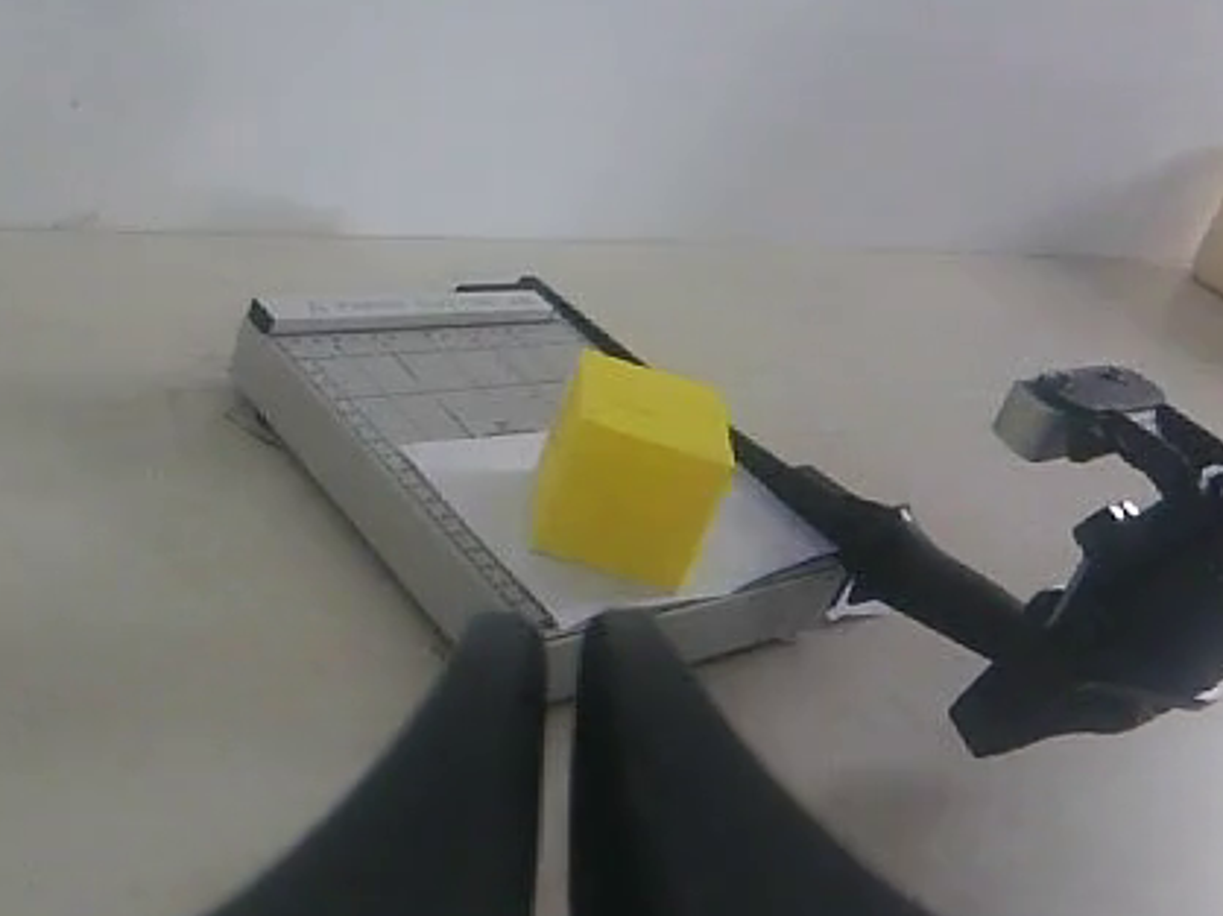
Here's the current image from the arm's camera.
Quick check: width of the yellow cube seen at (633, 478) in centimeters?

~6.7 centimetres

